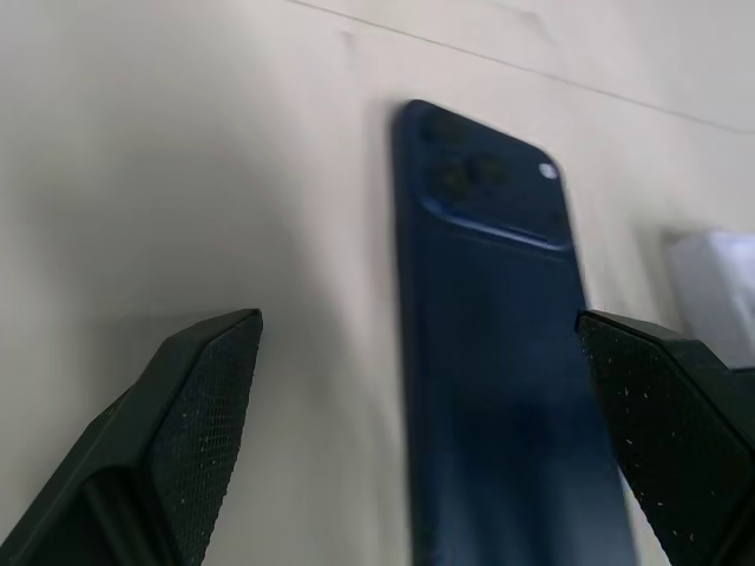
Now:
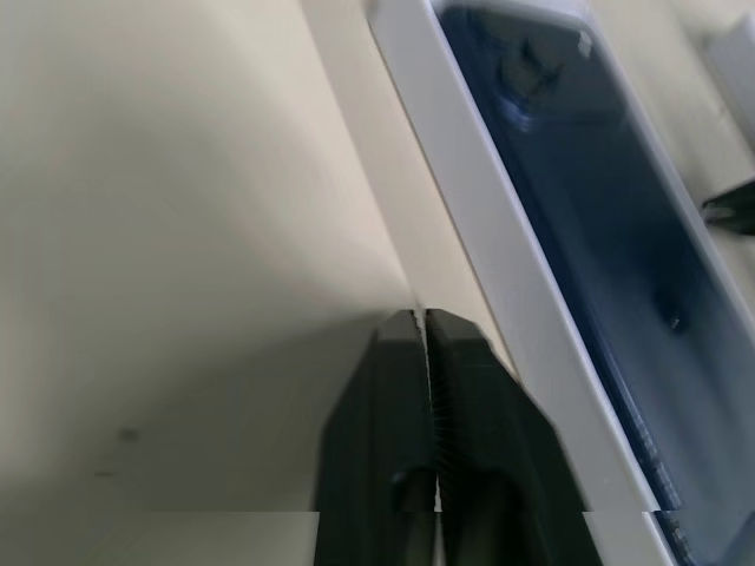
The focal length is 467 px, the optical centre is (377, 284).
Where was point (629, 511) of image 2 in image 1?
out of view
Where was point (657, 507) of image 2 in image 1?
out of view
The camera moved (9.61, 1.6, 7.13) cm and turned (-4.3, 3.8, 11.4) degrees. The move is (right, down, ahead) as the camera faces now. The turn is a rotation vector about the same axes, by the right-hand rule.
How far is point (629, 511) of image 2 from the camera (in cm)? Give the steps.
Match in image 1: out of view, so can't triangulate
Depth by eye: about 9.5 cm
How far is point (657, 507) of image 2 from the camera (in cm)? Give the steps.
Match in image 1: out of view, so can't triangulate
Depth by eye: about 9.7 cm
